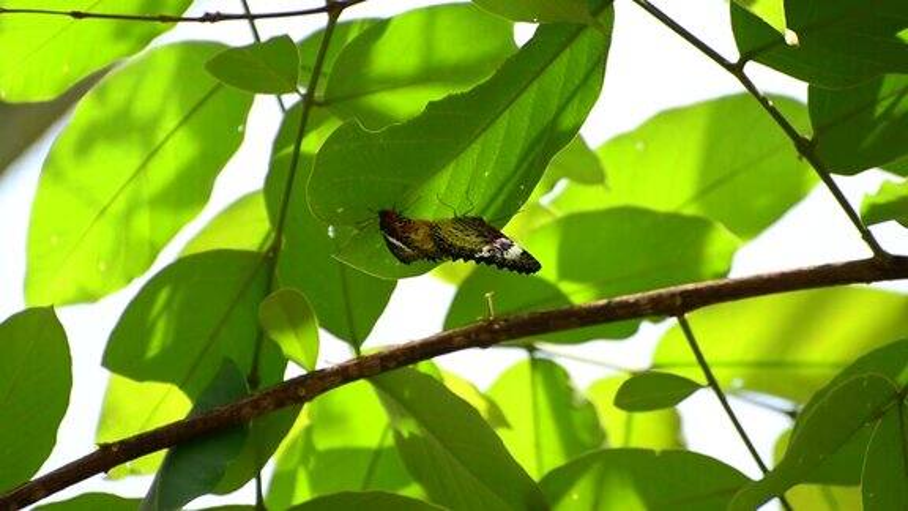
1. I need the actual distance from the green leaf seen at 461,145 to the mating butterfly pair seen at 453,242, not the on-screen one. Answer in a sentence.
They're about 0.038 metres apart.
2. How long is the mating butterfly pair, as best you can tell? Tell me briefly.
Around 0.063 metres long.
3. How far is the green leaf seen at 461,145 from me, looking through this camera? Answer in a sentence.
I'd estimate 0.774 metres.
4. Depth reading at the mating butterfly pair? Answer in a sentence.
It's roughly 0.766 metres from the lens.
